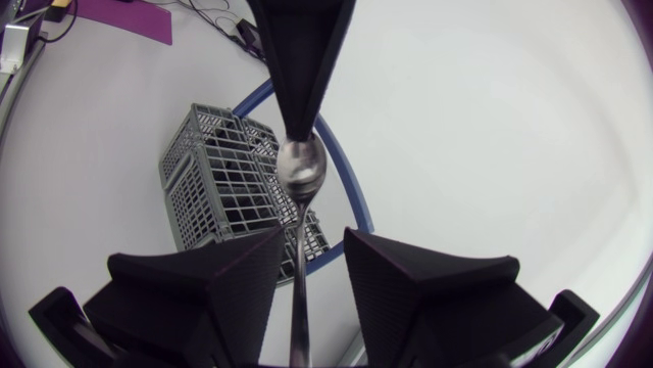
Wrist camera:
What's the camera's distance to pixel (334, 210)?
A. 26.1 in B. 16.8 in C. 10.8 in
Answer: A
What's the camera's distance to pixel (407, 196)?
A. 50.5 in B. 15.6 in C. 28.1 in D. 90.8 in
Answer: C
What's the camera's distance to pixel (174, 38)?
A. 11.6 in B. 18.8 in C. 7.2 in
Answer: B
What's the camera's distance to pixel (487, 28)?
A. 21.9 in B. 32.0 in
Answer: A
What's the camera's distance to pixel (253, 38)?
A. 104.5 in B. 60.3 in C. 34.8 in
Answer: C
What's the camera's distance to pixel (390, 207)?
A. 29.1 in B. 14.6 in
Answer: A
Camera-to-pixel (446, 117) range?
A. 25.9 in B. 51.2 in
Answer: A
